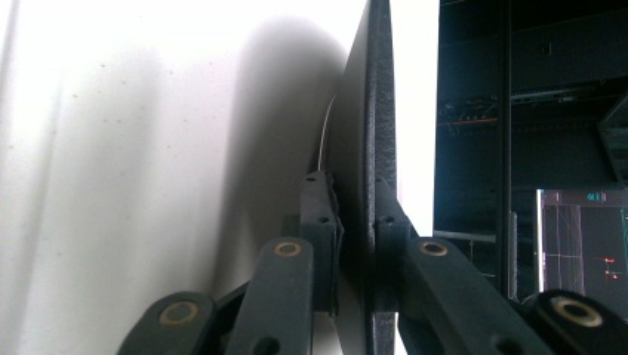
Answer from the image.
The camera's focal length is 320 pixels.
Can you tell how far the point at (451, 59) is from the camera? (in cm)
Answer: approximately 136.2 cm
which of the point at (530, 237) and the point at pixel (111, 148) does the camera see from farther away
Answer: the point at (530, 237)
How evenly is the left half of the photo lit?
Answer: It is unevenly lit, with a very bright white area near the top and a soft dark shadow beside the panel.
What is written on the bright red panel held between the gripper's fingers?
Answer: The panel is black, not red.
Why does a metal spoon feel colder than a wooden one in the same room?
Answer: Metal conducts heat away from your hand faster than wood does.
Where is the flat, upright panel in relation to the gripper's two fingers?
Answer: The panel is between the two gripper fingers.
